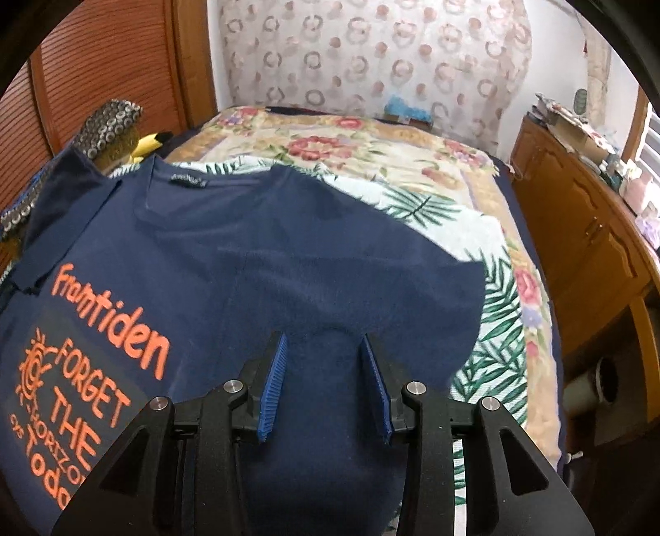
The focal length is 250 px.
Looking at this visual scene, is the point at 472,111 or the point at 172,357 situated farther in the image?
the point at 472,111

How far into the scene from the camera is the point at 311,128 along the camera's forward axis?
1021mm

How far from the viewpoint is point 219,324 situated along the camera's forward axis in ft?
0.431

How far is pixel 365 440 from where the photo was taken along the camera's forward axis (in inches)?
3.74

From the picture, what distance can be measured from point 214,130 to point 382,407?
1284mm

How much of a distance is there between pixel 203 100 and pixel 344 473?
7.568 ft

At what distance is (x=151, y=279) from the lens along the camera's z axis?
0.501 feet

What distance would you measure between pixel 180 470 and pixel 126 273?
0.166 m

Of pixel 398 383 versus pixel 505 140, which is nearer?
pixel 398 383

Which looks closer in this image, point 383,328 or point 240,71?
point 383,328

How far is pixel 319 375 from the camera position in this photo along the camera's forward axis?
0.112 metres

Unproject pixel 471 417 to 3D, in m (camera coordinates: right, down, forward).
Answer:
(0.047, 0.045, 0.061)

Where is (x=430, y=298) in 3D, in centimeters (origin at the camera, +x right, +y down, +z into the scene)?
(6.2, 1.5, 13.9)

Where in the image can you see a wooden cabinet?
(578, 231)

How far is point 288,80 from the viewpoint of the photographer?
4.967ft

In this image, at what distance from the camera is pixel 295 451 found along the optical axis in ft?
0.300

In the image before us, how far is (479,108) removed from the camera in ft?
4.078

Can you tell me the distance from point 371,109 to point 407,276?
1880mm
